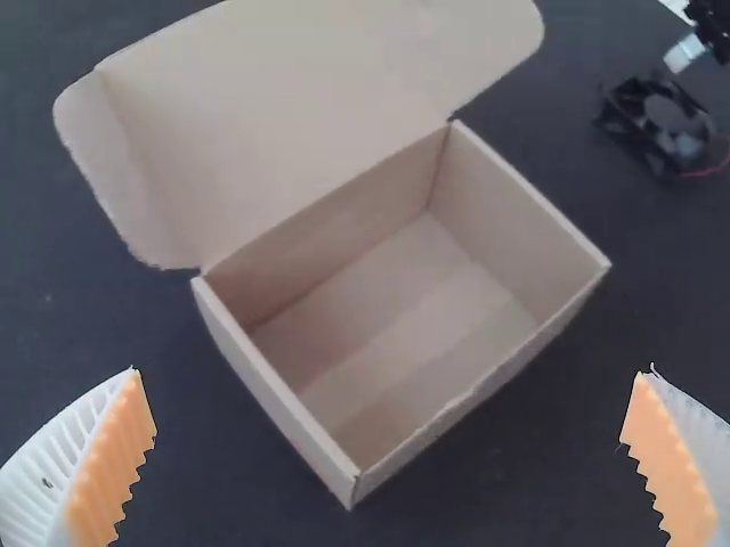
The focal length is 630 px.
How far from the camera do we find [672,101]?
18.85 inches

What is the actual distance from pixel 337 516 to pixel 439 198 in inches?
8.33

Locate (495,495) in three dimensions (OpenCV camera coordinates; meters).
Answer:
(0.059, 0.122, 0.343)

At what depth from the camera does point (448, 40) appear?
323mm

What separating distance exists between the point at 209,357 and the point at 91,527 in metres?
0.285

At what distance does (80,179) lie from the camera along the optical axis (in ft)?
1.390

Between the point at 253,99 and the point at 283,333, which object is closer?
the point at 253,99

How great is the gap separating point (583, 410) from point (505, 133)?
0.748 ft

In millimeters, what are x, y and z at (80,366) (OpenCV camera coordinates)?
(-200, 52, 353)

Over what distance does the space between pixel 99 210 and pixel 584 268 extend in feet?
1.091

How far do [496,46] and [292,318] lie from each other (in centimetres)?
20.2

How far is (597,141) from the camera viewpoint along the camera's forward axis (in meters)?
0.489

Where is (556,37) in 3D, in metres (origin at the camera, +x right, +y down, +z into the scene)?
(0.160, -0.244, 0.557)

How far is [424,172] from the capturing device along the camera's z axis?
15.04 inches

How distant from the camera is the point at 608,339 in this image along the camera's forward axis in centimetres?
40.0

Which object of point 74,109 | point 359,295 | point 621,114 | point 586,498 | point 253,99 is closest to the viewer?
point 74,109

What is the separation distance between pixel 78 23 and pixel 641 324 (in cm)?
59.8

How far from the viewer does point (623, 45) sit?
568 mm

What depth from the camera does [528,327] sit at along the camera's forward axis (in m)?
0.396

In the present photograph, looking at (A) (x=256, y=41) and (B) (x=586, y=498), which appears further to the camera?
(B) (x=586, y=498)

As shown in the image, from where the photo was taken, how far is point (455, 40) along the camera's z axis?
32.1 cm

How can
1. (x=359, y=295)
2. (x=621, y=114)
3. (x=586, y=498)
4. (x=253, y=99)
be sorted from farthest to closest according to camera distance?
1. (x=621, y=114)
2. (x=359, y=295)
3. (x=586, y=498)
4. (x=253, y=99)

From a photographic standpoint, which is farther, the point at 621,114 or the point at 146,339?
the point at 621,114
